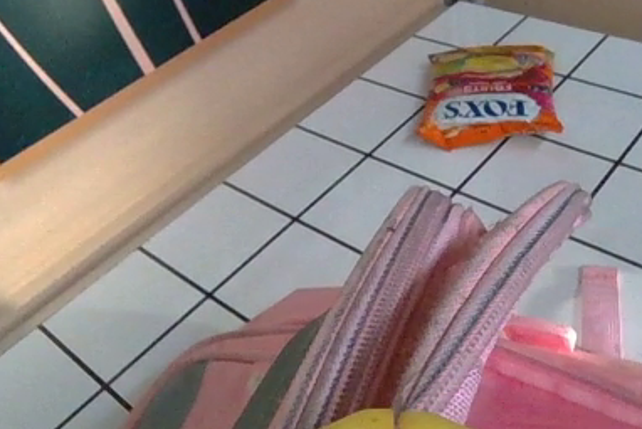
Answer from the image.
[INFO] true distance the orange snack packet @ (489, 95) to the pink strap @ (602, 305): 9.2 in
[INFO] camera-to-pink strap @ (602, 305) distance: 18.3 in
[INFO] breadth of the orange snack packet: 4.7 in
